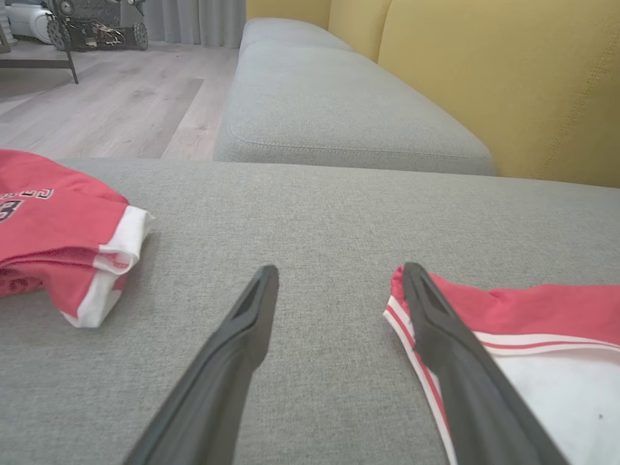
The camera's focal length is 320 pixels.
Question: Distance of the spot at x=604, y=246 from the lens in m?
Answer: 0.286

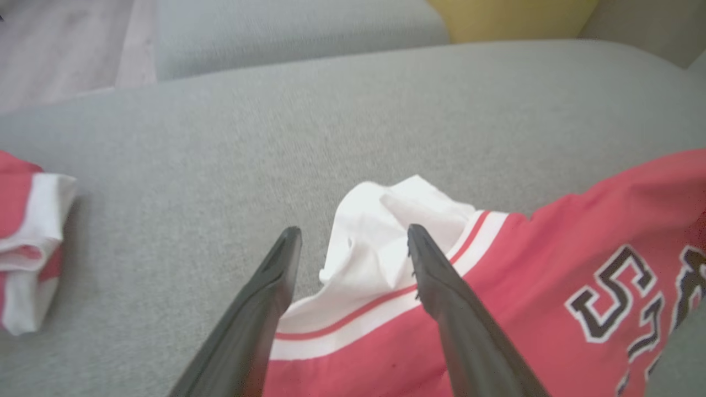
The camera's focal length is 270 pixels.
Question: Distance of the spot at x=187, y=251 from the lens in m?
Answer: 0.158

